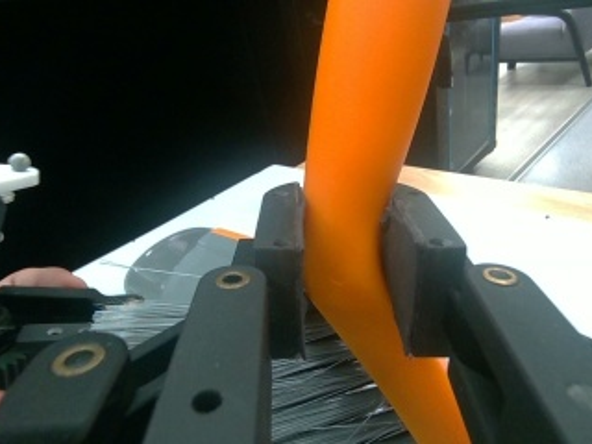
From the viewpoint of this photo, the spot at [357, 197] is 8.9 cm away.
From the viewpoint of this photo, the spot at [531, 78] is 318.7 cm away.
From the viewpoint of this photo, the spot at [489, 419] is 6.2 cm away.
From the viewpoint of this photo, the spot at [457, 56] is 150.1 cm away.
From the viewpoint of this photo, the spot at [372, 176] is 8.8 cm away.
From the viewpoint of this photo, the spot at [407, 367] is 9.9 cm away.
